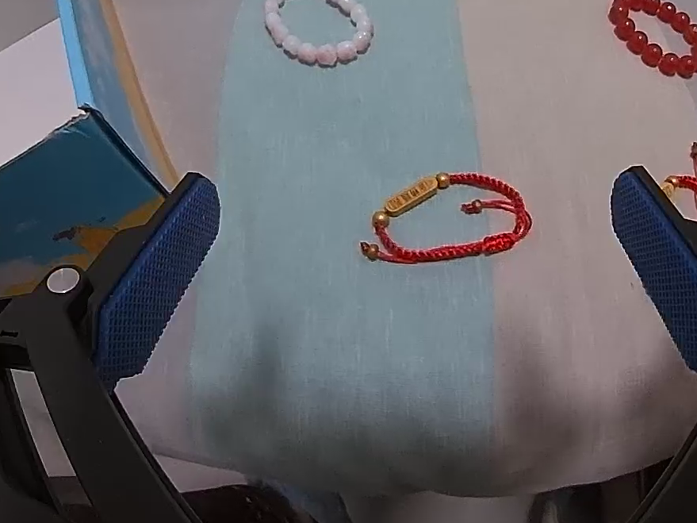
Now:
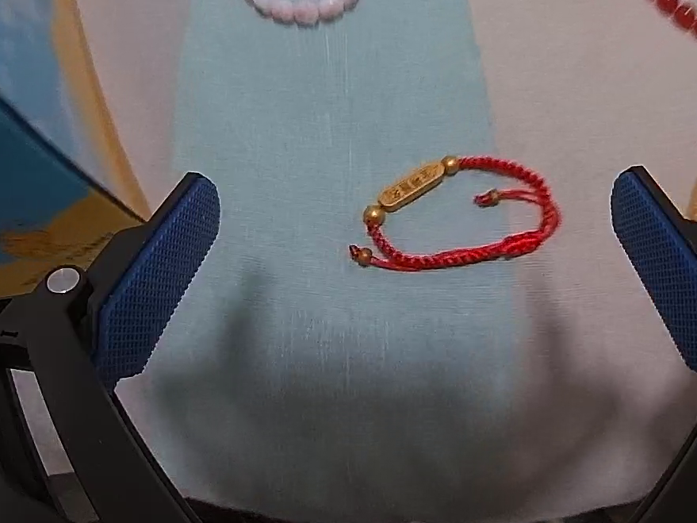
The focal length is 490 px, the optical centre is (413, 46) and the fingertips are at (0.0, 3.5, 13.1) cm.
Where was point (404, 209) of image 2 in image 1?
[405, 214]
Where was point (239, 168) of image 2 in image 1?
[272, 185]
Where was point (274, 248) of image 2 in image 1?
[299, 250]
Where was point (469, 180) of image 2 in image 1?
[458, 192]
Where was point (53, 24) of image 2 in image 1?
[117, 65]
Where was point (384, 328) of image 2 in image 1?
[388, 313]
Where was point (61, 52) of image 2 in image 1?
[126, 88]
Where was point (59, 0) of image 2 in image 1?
[116, 42]
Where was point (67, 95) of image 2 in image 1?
[136, 123]
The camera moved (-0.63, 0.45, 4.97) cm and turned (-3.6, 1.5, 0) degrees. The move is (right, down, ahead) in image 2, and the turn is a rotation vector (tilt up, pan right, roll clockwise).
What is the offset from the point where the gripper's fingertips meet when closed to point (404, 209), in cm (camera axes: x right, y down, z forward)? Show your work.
In image 1: (405, 214)
Lens distortion: too large to triangulate
Depth ≈ 18.8 cm
Right of the camera ≈ -0.4 cm
Down from the camera ≈ 6.5 cm
From the fingertips = (right, down, depth) - fingertips = (-0.4, 6.5, 18.8) - (0.0, 3.5, 13.1) = (-0.4, 3.0, 5.7) cm
Is that point where the fingertips would close? no
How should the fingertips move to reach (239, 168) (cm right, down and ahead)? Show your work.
In image 1: (272, 185)
Lens distortion: too large to triangulate
Depth ≈ 19.4 cm
Right of the camera ≈ -7.4 cm
Down from the camera ≈ 5.2 cm
From the fingertips = (right, down, depth) - fingertips = (-7.4, 5.2, 19.4) - (0.0, 3.5, 13.1) = (-7.4, 1.7, 6.3) cm
Is that point where the fingertips would close? no
